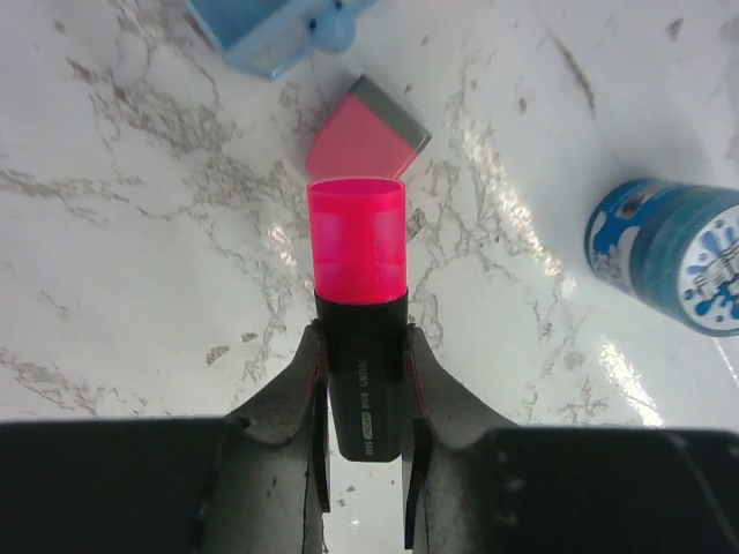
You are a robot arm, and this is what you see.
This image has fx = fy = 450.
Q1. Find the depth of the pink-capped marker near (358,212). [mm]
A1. 113 mm

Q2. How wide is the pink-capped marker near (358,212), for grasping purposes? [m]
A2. 0.025 m

